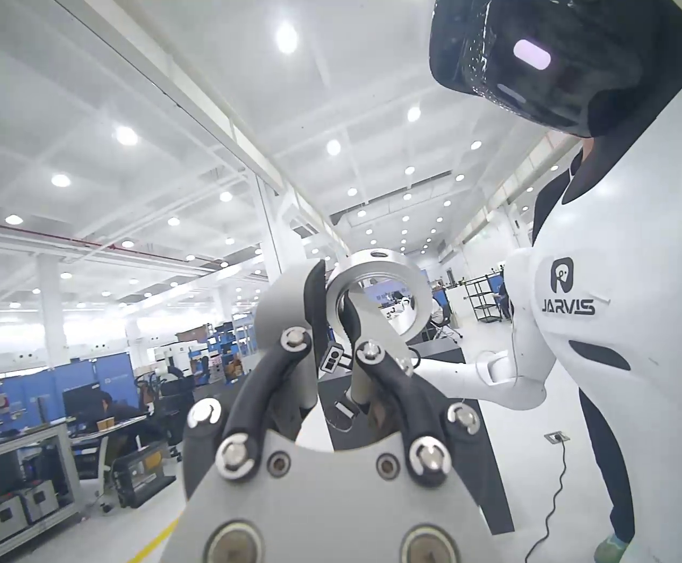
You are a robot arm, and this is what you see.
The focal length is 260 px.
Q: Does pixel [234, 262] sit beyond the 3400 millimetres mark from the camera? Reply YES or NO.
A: YES
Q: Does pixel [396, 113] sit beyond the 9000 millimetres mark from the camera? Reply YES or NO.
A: NO
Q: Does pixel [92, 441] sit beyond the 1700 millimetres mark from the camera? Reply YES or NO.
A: YES
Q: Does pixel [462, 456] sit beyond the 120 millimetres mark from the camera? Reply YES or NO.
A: NO
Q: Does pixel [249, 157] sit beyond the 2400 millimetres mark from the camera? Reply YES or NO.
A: YES
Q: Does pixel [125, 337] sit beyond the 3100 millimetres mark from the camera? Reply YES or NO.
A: YES
